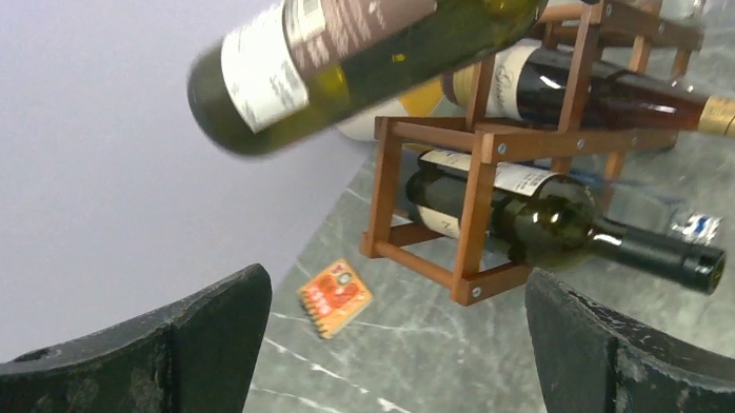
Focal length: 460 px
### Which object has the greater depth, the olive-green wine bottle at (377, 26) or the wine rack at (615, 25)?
the wine rack

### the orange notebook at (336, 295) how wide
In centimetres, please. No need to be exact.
8 cm

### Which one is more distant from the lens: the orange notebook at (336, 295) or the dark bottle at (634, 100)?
the orange notebook

